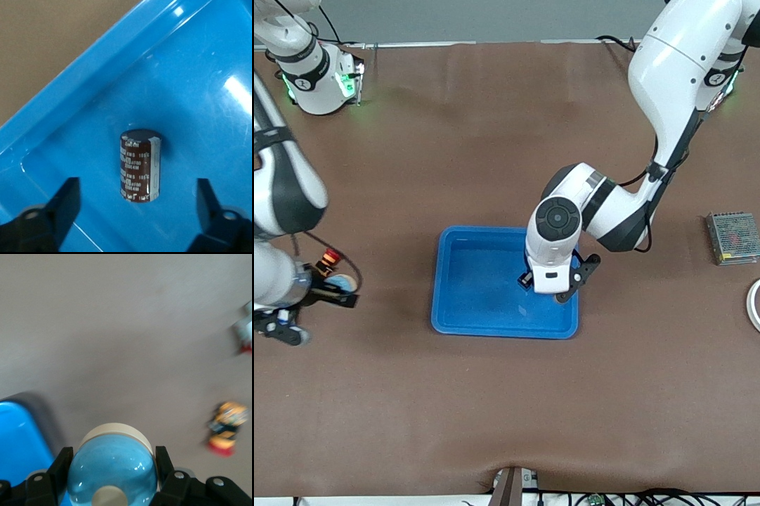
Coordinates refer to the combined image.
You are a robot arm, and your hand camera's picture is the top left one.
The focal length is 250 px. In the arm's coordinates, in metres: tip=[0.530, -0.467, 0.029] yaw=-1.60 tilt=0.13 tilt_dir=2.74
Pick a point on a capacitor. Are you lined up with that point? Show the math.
Capacitor: at (139, 165)
Where the gripper would land: (137, 194)
Offset right in the image: about 0.001 m
Offset up in the image: about 0.022 m
Image right, in the arm's axes = (cos(yaw), sin(yaw)) = (cos(-1.60), sin(-1.60)) = (-0.029, -1.000)
Image up, in the arm's axes = (-sin(yaw), cos(yaw)) = (1.000, -0.029)
Move = offset right * image right + offset up * image up = 0.001 * (-0.029, -1.000) + 0.022 * (1.000, -0.029) = (0.022, -0.002) m
Goal = tip + move = (0.530, -0.467) + (0.022, -0.002) = (0.552, -0.469) m
Distance to move = sqrt(0.022^2 + (-0.002)^2) = 0.022 m
Lined up (within 0.02 m)? 0.022 >= 0.02, so no
